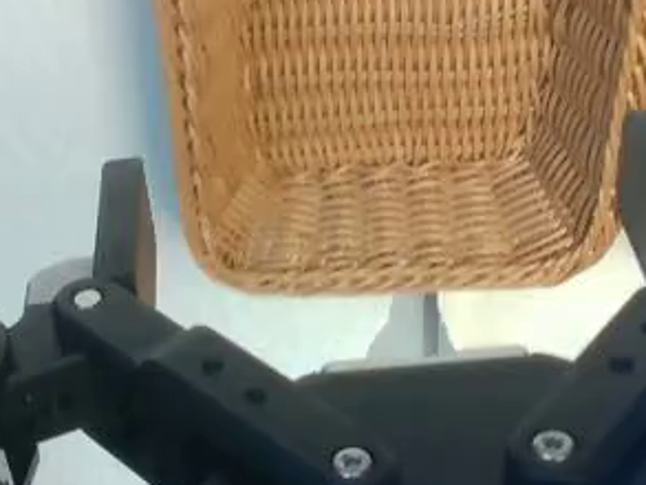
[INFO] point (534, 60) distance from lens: 62.3 cm
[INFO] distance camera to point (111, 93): 63.7 cm
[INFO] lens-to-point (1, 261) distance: 70.8 cm
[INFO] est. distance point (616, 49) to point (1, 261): 33.4 cm
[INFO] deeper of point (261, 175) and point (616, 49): point (261, 175)
